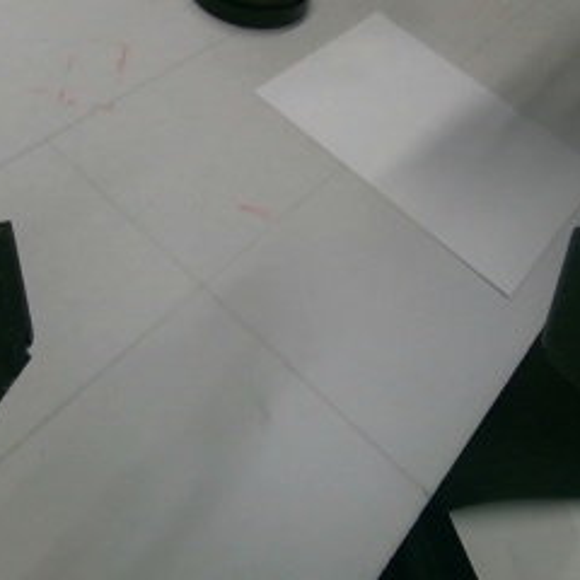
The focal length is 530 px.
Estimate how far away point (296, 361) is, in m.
0.19
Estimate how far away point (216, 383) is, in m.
0.18
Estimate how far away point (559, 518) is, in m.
0.21
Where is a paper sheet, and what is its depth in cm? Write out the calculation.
Position in the image: (436, 146)
Opposite edges: (314, 51), (555, 233)
Apparent size = √((555 − 314)² + (233 − 51)²) = 302 px
Physical size ≈ 14.8 cm
Depth = focal length × physical size ÷ apparent size = 530 × 14.8 ÷ 302 = 26.0 cm
